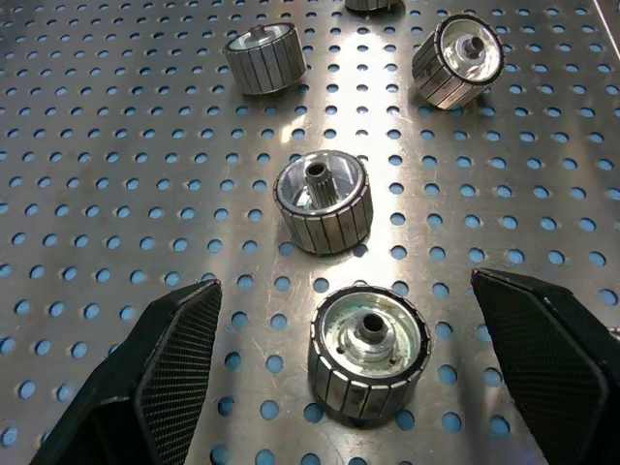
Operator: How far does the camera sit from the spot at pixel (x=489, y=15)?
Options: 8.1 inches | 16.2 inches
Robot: 8.1 inches
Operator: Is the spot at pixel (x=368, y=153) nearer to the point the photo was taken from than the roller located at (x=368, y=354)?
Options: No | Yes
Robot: No
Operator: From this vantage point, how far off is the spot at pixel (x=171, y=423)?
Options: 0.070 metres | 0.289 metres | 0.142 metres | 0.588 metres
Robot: 0.070 metres
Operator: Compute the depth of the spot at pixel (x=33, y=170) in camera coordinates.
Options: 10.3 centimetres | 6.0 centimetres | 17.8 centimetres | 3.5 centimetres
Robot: 17.8 centimetres
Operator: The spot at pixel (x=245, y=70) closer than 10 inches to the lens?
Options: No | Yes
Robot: Yes
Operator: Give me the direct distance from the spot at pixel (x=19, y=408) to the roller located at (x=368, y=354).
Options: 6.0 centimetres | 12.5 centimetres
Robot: 12.5 centimetres
